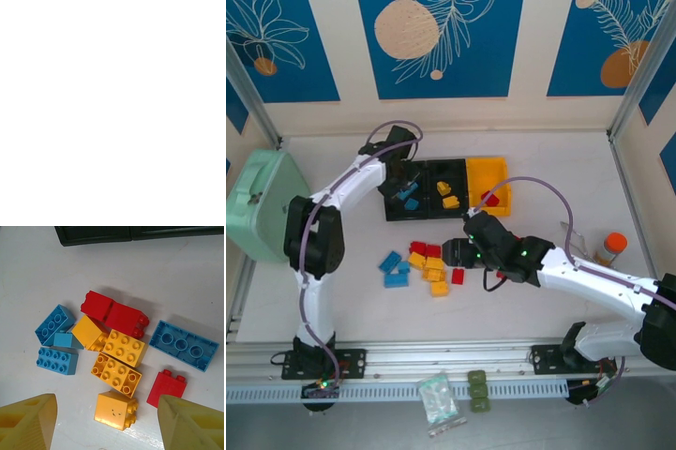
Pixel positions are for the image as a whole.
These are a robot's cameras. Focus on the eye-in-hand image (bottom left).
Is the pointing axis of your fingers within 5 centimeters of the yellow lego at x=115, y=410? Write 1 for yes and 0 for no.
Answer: 0
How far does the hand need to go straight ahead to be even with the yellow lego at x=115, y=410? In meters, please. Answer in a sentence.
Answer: The forward distance from the fingertips along the approach axis to the yellow lego at x=115, y=410 is 0.079 meters.
